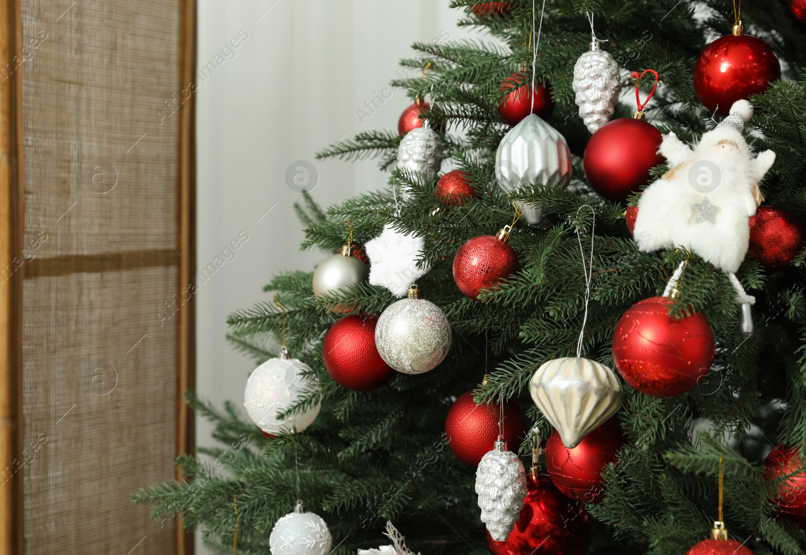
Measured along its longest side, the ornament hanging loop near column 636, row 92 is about 1.7 inches.
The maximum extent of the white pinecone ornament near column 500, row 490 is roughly 3.3 inches.
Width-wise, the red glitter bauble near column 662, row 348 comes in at 2.9 inches.
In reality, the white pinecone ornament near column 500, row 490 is 1.7 inches wide.
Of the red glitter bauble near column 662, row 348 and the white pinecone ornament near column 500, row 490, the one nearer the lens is the red glitter bauble.
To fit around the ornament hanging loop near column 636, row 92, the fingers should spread 0.6 inches.
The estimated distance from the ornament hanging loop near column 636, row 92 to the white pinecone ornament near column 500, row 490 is 14.3 inches.
